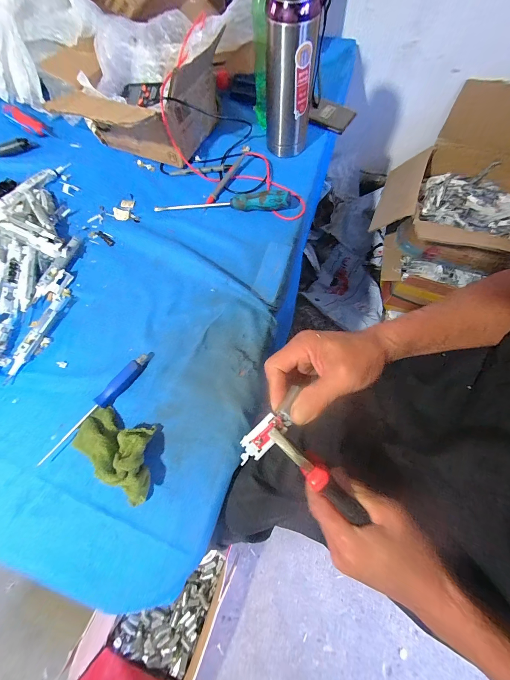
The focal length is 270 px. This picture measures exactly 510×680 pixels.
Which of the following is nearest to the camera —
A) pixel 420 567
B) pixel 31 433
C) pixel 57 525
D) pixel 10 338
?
pixel 420 567

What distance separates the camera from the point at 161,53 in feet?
1.617

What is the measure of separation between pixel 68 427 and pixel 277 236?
1.434ft

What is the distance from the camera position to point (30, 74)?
0.524 meters

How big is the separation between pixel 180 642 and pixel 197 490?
744mm

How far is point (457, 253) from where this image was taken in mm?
747

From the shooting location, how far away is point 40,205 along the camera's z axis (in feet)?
1.540

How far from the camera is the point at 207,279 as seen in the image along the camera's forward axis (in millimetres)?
438

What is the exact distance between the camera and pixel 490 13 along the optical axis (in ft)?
1.856

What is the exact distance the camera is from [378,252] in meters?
1.036

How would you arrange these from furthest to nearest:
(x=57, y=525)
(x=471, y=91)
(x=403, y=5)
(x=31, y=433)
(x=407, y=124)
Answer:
(x=407, y=124)
(x=471, y=91)
(x=403, y=5)
(x=31, y=433)
(x=57, y=525)

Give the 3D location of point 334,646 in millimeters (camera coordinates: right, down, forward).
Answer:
(224, 859, 748)

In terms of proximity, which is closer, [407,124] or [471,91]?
[471,91]

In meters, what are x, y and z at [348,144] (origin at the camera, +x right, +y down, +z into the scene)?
(0.294, -0.619, 0.844)

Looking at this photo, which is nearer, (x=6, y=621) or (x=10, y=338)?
(x=10, y=338)

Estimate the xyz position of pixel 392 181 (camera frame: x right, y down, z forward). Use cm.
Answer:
(44.1, -51.1, 85.9)

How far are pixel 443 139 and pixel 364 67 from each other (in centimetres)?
30.0

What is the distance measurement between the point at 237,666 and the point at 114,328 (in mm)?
1011

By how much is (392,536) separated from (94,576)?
1.094 feet

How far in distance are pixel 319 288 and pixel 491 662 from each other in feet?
3.337

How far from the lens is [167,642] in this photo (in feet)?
2.360

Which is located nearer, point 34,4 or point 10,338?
point 10,338

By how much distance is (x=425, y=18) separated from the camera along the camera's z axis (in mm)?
595
